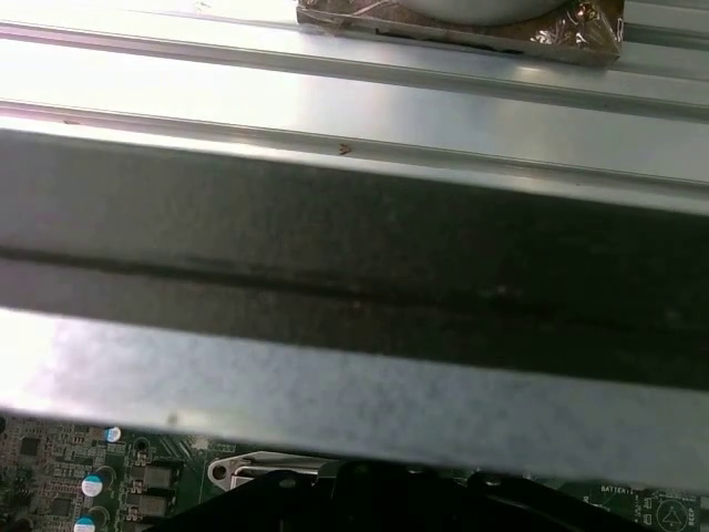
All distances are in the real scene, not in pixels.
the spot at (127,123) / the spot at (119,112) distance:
0.6 cm
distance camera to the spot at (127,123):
21.2 cm
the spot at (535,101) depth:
21.9 cm
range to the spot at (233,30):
21.5 cm
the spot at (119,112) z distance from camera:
20.9 cm
